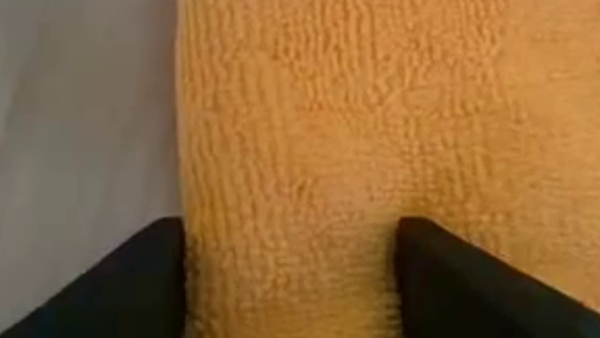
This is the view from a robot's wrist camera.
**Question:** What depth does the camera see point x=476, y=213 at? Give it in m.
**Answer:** 0.119 m

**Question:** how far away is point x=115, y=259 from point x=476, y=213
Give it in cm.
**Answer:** 6.3 cm

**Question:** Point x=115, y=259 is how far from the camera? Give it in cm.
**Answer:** 8.7 cm

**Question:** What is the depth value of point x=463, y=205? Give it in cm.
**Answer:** 11.9 cm

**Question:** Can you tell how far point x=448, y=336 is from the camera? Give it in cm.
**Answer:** 9.8 cm

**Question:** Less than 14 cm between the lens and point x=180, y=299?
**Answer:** Yep

